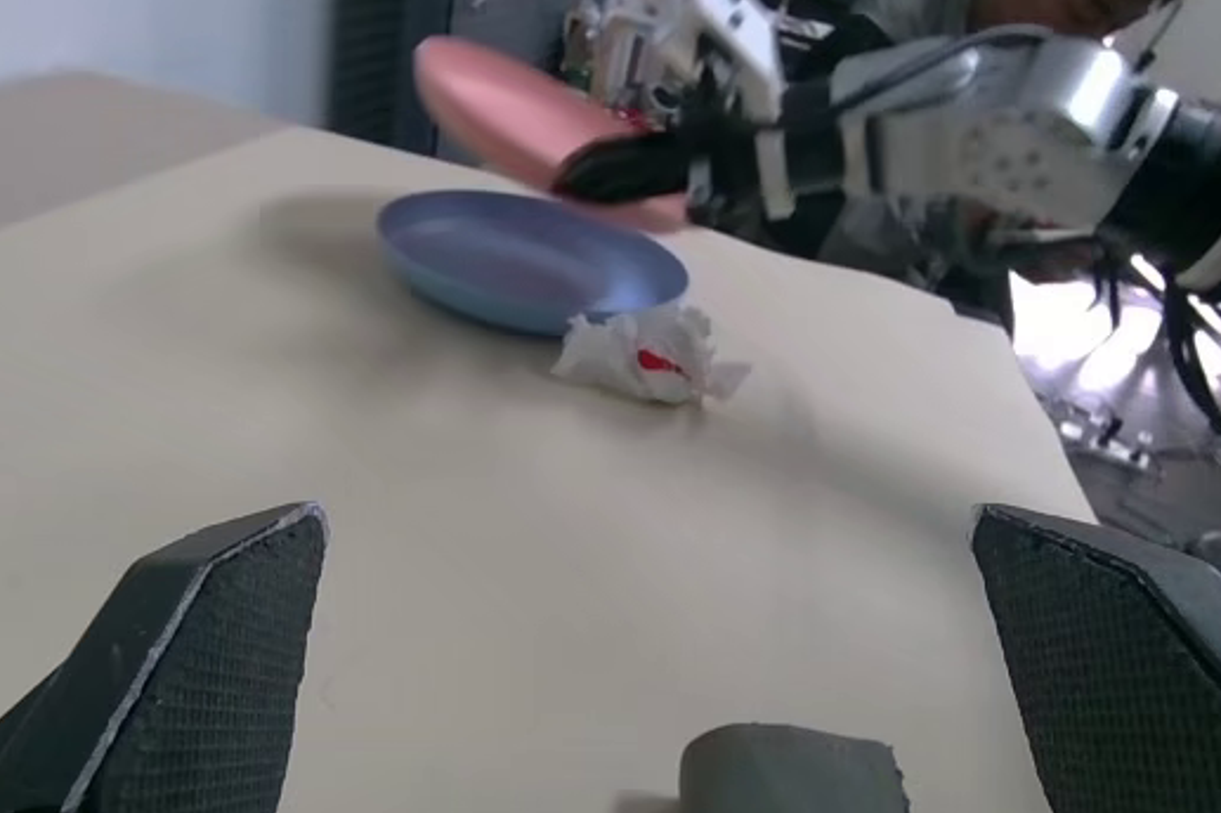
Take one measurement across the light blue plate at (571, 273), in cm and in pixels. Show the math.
Actual size ≈ 18.2 cm
Edge pixels: (380, 235), (679, 295)
Size in pixels = √((679 - 380)² + (295 - 235)²) = 305 px
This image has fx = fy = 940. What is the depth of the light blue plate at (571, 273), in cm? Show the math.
Distance from the camera = focal length × actual size / size in pixels = 940 × 18.2 / 305 = 56.1 cm
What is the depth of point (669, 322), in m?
0.47
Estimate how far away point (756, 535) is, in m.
0.38
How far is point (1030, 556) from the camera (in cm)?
8.5
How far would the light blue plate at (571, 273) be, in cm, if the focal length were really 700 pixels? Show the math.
Distance from the camera = focal length × actual size / size in pixels = 700 × 18.2 / 305 = 41.8 cm
